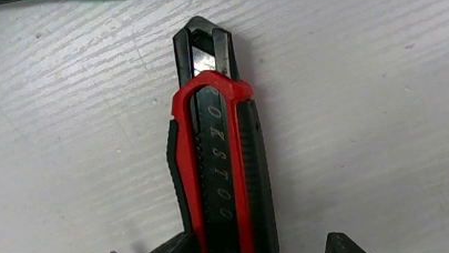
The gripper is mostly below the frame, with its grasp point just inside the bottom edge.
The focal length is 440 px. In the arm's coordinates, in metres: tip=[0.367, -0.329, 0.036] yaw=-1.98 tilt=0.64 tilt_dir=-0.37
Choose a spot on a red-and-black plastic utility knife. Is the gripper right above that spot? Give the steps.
Red-and-black plastic utility knife: pixel (223, 196)
Spot straight below the gripper: (260, 241)
Offset right in the image ≈ -0.011 m
Offset up in the image ≈ 0.018 m
Image right, in the arm's axes = (cos(yaw), sin(yaw)) = (cos(-1.98), sin(-1.98)) = (-0.398, -0.917)
Image up, in the arm's axes = (-sin(yaw), cos(yaw)) = (0.917, -0.398)
Move = offset right * image right + offset up * image up = -0.011 * (-0.398, -0.917) + 0.018 * (0.917, -0.398) = (0.021, 0.003) m
Target = tip + move = (0.367, -0.329) + (0.021, 0.003) = (0.388, -0.326) m
Length of the move = sqrt(0.021^2 + 0.003^2) = 0.021 m
Lined up (within 0.02 m)? 0.021 >= 0.02, so no
